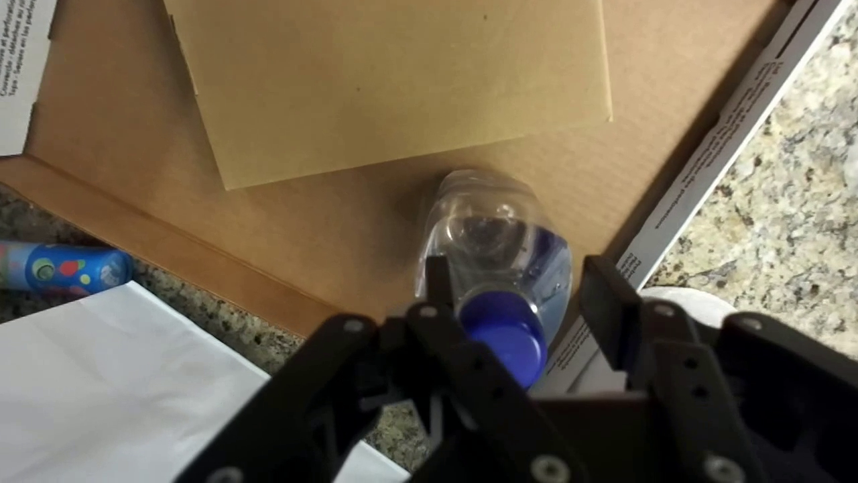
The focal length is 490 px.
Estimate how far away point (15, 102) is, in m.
0.312
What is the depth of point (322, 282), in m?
0.346
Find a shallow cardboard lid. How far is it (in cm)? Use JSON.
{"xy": [320, 232], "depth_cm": 33.6}
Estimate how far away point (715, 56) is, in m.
0.288
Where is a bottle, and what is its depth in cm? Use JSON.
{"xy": [493, 235], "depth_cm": 19.8}
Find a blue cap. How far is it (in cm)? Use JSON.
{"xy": [499, 319], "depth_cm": 15.3}
